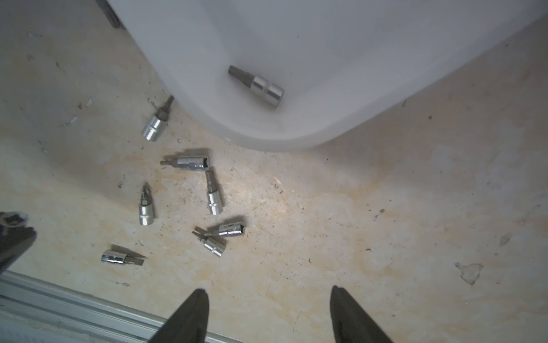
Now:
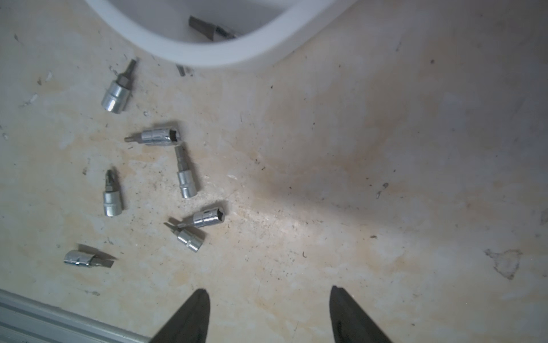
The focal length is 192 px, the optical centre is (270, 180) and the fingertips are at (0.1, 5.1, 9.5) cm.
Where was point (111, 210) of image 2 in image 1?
[146, 221]
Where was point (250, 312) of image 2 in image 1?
[261, 303]
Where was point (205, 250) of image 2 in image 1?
[226, 254]
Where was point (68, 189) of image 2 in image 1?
[104, 199]
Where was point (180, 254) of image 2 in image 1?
[203, 256]
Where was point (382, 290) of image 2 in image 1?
[372, 290]
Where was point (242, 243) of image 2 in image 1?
[258, 249]
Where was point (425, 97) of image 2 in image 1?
[421, 145]
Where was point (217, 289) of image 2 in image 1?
[234, 285]
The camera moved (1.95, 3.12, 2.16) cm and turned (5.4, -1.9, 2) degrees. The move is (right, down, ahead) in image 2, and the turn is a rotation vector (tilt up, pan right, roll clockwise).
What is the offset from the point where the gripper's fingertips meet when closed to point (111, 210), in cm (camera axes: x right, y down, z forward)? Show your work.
In image 1: (146, 221)
Lens distortion: small
Without the rotation = (146, 221) rotated by (-5.4, 1.9, -2) degrees = (154, 244)
Disparity in x = 154 - 111 = 43 px
Pixels from centre = 154 - 270 = -116 px
Depth = (focal length × move right - pixels from centre × move ahead) / disparity = (192 × 1.95 - (-116) × 2.16) / 43 = (374.4 - (-250.56)) / 43 = 624.96 / 43 = 14.5 cm
Right of the camera ≈ -12.0 cm
Down from the camera ≈ 2.1 cm
Offset = (right, down, depth) - fingertips = (-12.0, 2.1, 14.5) - (0.1, 5.1, 9.5) = (-12.1, -3.0, 5.0) cm
Between the fingers? no
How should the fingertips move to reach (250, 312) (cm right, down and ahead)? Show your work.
In image 1: (261, 303)
Lens distortion: small
Without the rotation = (261, 303) rotated by (-5.4, 1.9, -2) degrees = (272, 330)
Disparity in x = 272 - 250 = 22 px
Pixels from centre = 272 - 270 = 2 px
Depth = (focal length × move right - pixels from centre × move ahead) / disparity = (192 × 1.95 - 2 × 2.16) / 22 = (374.4 - 4.32) / 22 = 370.08 / 22 = 16.8 cm
Right of the camera ≈ -1.7 cm
Down from the camera ≈ 10.7 cm
Offset = (right, down, depth) - fingertips = (-1.7, 10.7, 16.8) - (0.1, 5.1, 9.5) = (-1.8, 5.6, 7.3) cm
Between the fingers? no
